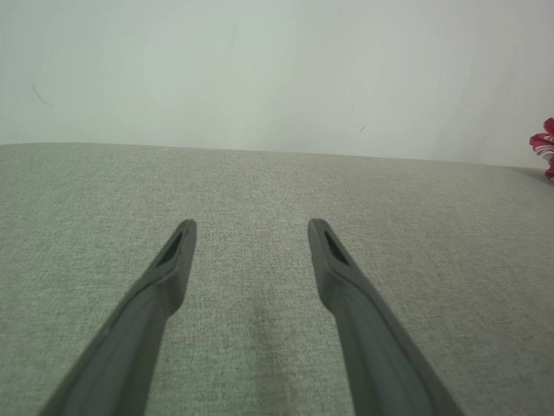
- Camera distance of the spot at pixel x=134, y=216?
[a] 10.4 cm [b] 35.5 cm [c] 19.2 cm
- c
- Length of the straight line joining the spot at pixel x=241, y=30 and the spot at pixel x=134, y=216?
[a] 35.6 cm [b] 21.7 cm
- a
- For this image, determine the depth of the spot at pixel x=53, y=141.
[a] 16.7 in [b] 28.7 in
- a
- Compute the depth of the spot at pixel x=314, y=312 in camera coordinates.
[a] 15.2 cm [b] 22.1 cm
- a
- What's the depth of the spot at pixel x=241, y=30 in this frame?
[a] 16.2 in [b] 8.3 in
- a
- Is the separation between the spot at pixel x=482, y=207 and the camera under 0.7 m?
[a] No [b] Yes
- b
